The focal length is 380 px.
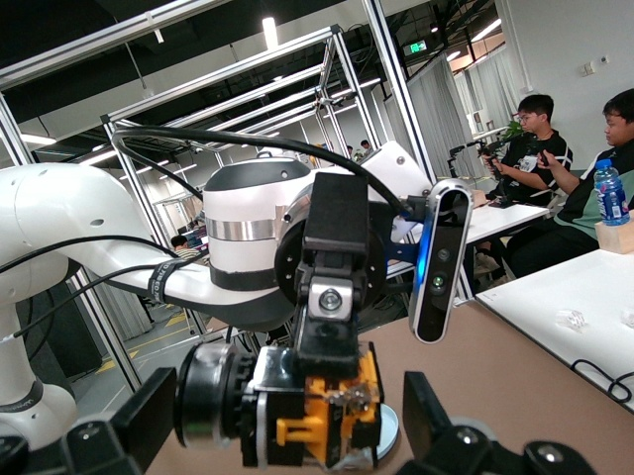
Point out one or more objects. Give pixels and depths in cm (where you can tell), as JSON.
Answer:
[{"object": "water bottle", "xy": [606, 193]}, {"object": "white desk", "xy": [565, 298], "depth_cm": 108.8}]

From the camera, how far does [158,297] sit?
15.03 inches

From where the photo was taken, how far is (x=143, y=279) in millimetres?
393

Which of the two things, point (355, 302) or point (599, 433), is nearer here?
point (355, 302)

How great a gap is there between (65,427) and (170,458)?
17.51 inches

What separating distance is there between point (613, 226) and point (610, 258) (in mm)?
106

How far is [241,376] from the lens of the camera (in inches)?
6.71

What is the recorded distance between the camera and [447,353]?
3.400 feet

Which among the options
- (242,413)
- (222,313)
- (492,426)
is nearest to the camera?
(242,413)

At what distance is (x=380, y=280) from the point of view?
260mm

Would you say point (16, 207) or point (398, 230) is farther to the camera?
point (16, 207)

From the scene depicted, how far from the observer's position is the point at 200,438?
0.529 feet

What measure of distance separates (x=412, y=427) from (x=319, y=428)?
0.131 feet

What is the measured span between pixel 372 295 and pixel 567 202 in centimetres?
228.1

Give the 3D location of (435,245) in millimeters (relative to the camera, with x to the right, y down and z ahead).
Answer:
(77, 5, 256)

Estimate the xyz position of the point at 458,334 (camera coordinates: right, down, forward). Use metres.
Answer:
(0.403, 0.279, 1.111)

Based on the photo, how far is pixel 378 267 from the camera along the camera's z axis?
0.256m

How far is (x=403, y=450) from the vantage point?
76.7 cm
